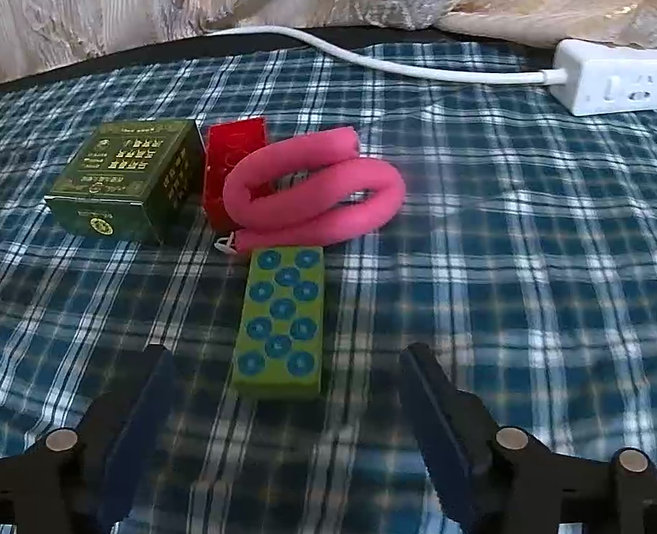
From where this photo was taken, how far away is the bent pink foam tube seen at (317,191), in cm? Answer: The bent pink foam tube seen at (317,191) sits 18.0 cm from the camera.
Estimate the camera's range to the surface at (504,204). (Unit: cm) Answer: The surface at (504,204) has a depth from the camera of 20.2 cm.
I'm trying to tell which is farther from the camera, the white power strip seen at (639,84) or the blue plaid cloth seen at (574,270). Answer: Out of the white power strip seen at (639,84) and the blue plaid cloth seen at (574,270), the one further from the camera is the white power strip.
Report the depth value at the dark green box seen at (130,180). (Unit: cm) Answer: From where the picture was taken, the dark green box seen at (130,180) is about 19.0 cm away.
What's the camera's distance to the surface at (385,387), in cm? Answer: Along the camera's viewing axis, the surface at (385,387) is 15.3 cm out.
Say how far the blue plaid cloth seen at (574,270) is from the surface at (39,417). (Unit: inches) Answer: The direct distance between the blue plaid cloth seen at (574,270) and the surface at (39,417) works out to 9.4 in.
